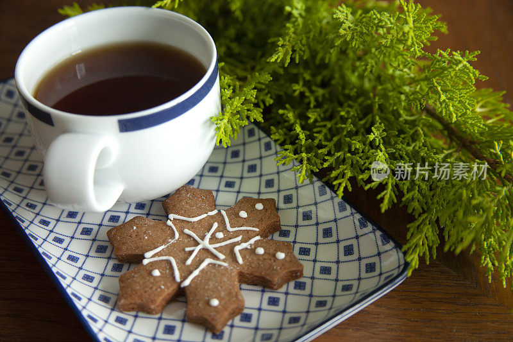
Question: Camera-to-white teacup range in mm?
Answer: 287

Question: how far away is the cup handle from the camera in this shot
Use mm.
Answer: 277

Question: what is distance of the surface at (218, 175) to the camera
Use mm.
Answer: 347

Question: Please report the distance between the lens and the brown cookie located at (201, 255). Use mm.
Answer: 298

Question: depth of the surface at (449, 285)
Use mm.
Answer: 306

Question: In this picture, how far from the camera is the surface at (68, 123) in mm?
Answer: 284

